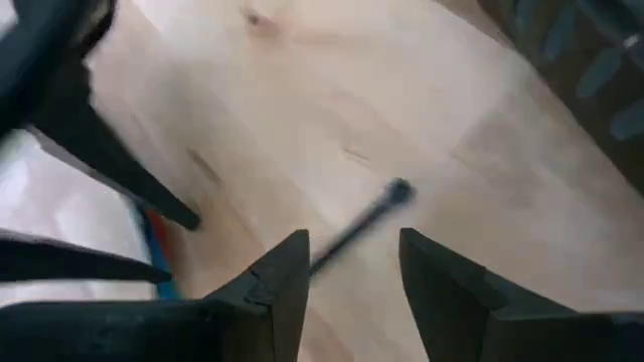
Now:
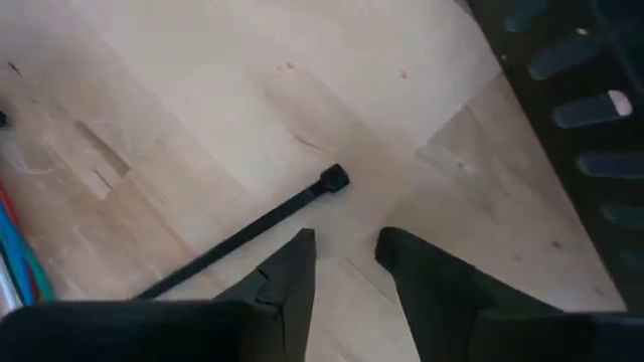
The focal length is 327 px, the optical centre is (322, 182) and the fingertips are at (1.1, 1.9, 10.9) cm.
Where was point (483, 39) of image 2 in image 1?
[511, 50]
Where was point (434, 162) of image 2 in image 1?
[467, 161]
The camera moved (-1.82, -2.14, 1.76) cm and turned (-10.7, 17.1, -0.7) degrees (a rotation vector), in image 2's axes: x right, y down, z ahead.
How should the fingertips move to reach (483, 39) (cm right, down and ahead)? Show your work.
In image 1: (511, 50)
Lens distortion: small
With the camera's turn undone = (511, 50) rotated by (10.7, -17.1, 0.7) degrees = (410, -5)
Shift in x = 410 - 483 = -73 px
Pixels from centre = 410 - 322 = 88 px
Depth = (focal length · move right - pixels from centre · move ahead) / shift = (327 · (-1.82) - 88 · 1.76) / (-73) = (-595.14 - 154.88) / (-73) = -750.02 / (-73) = 10.3 cm
Right of the camera = (x - centre x) · depth / focal length = (483 - 322) · 10.3 / 327 = 5.1 cm
Down from the camera = (y - centre y) · depth / focal length = (39 - 182) · 10.3 / 327 = -4.5 cm
From the fingertips = (right, down, depth) - fingertips = (5.1, -4.5, 10.3) - (1.1, 1.9, 10.9) = (4.0, -6.4, -0.6) cm
Would the fingertips close on that exact spot? no
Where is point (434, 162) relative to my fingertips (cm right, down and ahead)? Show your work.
In image 1: (467, 161)
Lens distortion: small
With the camera's turn undone = (467, 161) rotated by (10.7, -17.1, 0.7) degrees = (364, 103)
Shift in x = 364 - 434 = -70 px
Pixels from centre = 364 - 322 = 42 px
Depth = (focal length · move right - pixels from centre · move ahead) / shift = (327 · (-1.82) - 42 · 1.76) / (-70) = (-595.14 - 73.92) / (-70) = -669.06 / (-70) = 9.6 cm
Right of the camera = (x - centre x) · depth / focal length = (434 - 322) · 9.6 / 327 = 3.3 cm
Down from the camera = (y - centre y) · depth / focal length = (162 - 182) · 9.6 / 327 = -0.6 cm
From the fingertips = (right, down, depth) - fingertips = (3.3, -0.6, 9.6) - (1.1, 1.9, 10.9) = (2.2, -2.5, -1.3) cm
Would the fingertips close on that exact spot? no
